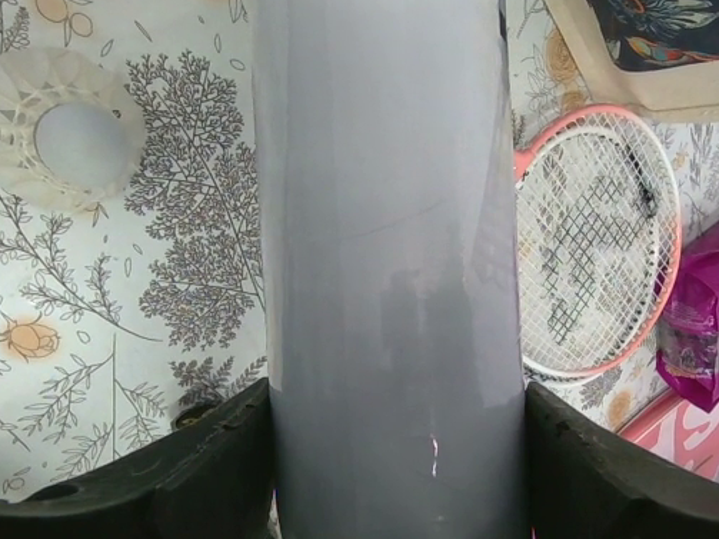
**With 12 o'clock as straight ahead, which is closer to the direction of the shuttlecock for a viewer at the camera looking where it looks: 9 o'clock or 3 o'clock?**
9 o'clock

**If a ripple spread out evenly in all directions from the camera, which object would it pass second, the shuttlecock or the white tube?**
the shuttlecock

**If the photo were rotated 90 degrees clockwise, would the white tube appear above or below the shuttlecock?**
below

